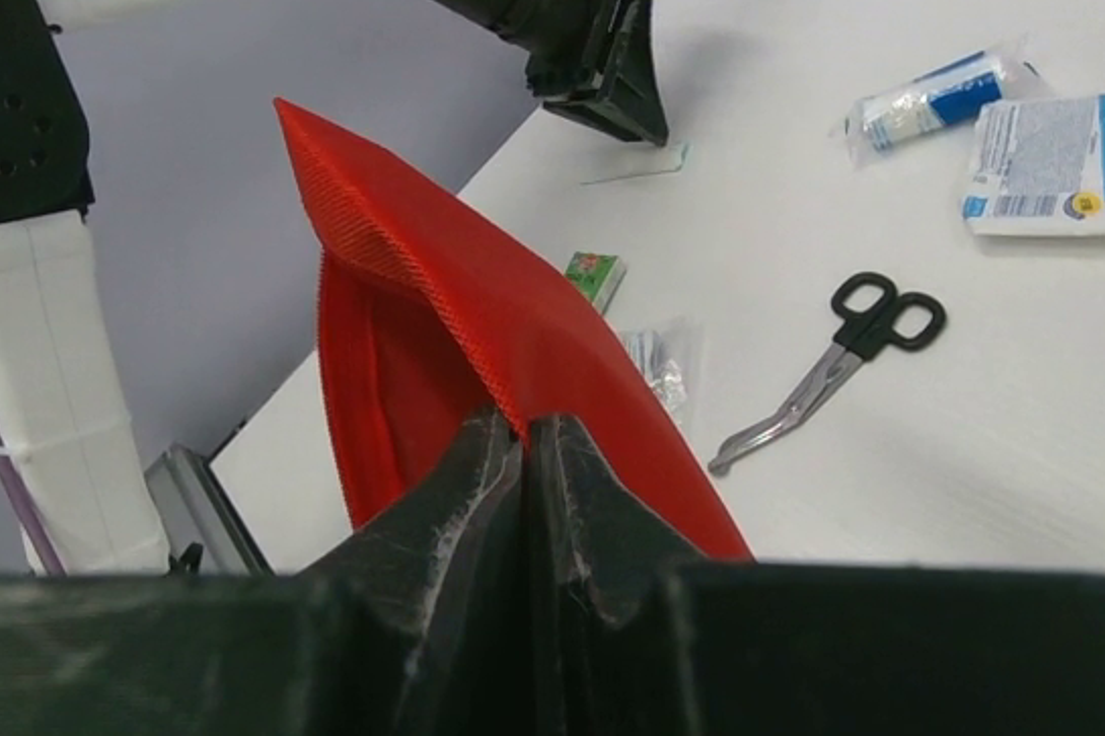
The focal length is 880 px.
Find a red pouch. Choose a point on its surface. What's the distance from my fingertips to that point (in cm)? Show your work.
Where the fingertips would meet: at (526, 429), depth ~ 14.9 cm
Red pouch: at (461, 331), depth ~ 14.8 cm
Forward = object depth - fingertip depth = 14.8 - 14.9 = -0.1 cm
Right of the fingertips ~ -1.1 cm
Down from the fingertips ~ -1.7 cm
Total distance = sqrt(forward**2 + right**2 + down**2) = sqrt((-0.1)**2 + (-1.1)**2 + (-1.7)**2) = 2.0 cm
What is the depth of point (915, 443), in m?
0.42
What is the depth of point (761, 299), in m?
0.52
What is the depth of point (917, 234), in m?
0.49
